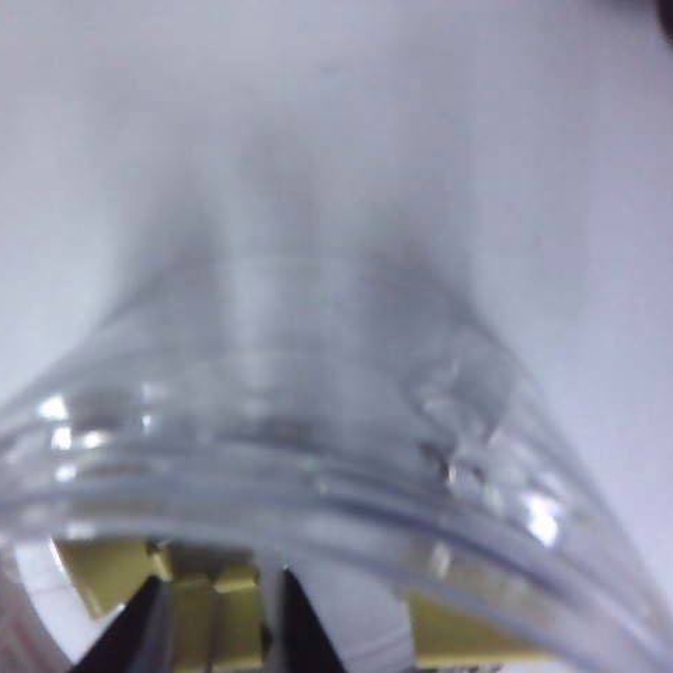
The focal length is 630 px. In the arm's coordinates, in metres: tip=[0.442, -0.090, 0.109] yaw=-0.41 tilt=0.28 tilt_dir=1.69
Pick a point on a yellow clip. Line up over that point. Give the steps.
Yellow clip: pixel (213, 617)
Spot straight below the gripper: (246, 533)
Error right in the image ≈ -0.004 m
Error up in the image ≈ -0.015 m
Image right, in the arm's axes = (cos(yaw), sin(yaw)) = (cos(-0.41), sin(-0.41)) = (0.917, -0.399)
Image up, in the arm's axes = (-sin(yaw), cos(yaw)) = (0.399, 0.917)
Move = error right × image right + error up × image up = -0.004 × (0.917, -0.399) + (-0.015) × (0.399, 0.917) = (-0.010, -0.012) m
New position = tip + move = (0.442, -0.090) + (-0.010, -0.012) = (0.432, -0.102) m
Distance to move = √((-0.010)² + (-0.012)²) = 0.016 m
Lined up before moving (within 0.02 m)? 0.016 < 0.02, so yes
